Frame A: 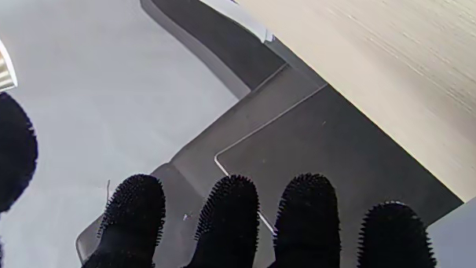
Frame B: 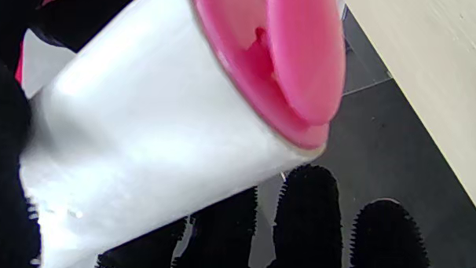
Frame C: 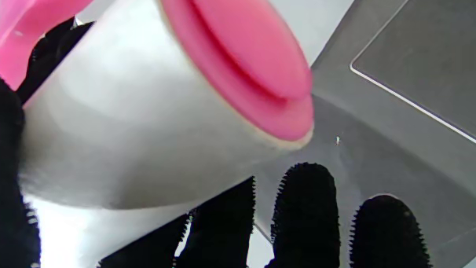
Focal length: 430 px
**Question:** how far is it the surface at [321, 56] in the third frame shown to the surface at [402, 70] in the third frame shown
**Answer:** 3.6 inches

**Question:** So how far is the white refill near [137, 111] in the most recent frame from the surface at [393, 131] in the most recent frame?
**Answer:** 17.5 inches

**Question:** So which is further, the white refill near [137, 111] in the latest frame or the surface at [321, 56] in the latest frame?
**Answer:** the surface at [321, 56] in the latest frame

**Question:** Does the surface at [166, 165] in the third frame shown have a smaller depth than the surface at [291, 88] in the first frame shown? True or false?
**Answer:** true

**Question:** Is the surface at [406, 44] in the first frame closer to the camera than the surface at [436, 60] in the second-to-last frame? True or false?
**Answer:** true

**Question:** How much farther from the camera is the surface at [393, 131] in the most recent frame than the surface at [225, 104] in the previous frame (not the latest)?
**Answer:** 16.2 inches

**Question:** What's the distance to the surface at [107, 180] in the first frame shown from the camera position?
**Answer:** 22.2 inches

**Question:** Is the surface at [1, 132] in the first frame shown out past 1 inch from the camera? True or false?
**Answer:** true

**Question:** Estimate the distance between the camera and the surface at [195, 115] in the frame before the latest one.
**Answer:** 3.1 inches

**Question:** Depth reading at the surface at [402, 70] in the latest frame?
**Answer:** 19.5 inches

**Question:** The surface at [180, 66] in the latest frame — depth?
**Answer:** 2.8 inches

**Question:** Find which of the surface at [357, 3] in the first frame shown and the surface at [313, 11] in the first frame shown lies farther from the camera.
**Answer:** the surface at [313, 11] in the first frame shown

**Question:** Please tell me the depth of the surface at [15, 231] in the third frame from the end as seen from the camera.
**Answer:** 21.6 inches

